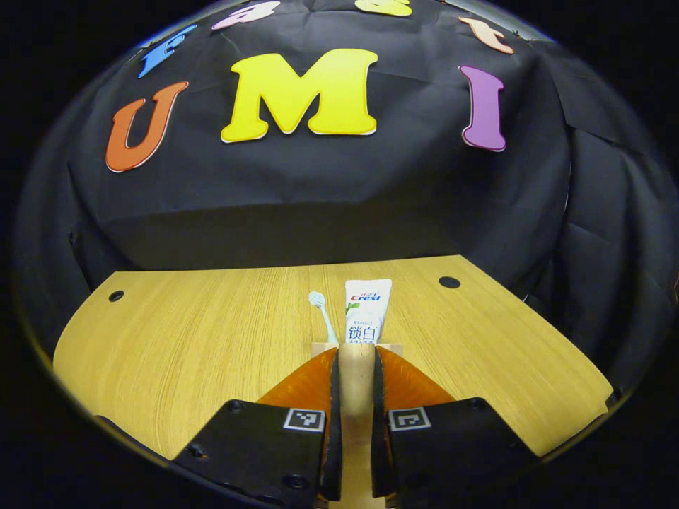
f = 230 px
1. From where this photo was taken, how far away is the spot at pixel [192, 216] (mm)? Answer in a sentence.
Measured from the camera, the spot at pixel [192, 216] is 488 mm away.
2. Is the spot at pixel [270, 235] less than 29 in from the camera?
Yes.
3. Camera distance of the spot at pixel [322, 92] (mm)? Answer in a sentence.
The estimated depth of the spot at pixel [322, 92] from the camera is 400 mm.
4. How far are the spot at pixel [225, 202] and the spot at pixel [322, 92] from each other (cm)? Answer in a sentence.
The estimated distance from the spot at pixel [322, 92] to the spot at pixel [225, 202] is 37.5 cm.
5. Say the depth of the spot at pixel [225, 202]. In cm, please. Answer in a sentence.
The range from the camera to the spot at pixel [225, 202] is 48.5 cm.
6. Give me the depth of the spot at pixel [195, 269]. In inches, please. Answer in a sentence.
Relative to the camera, the spot at pixel [195, 269] sits at a depth of 21.9 in.
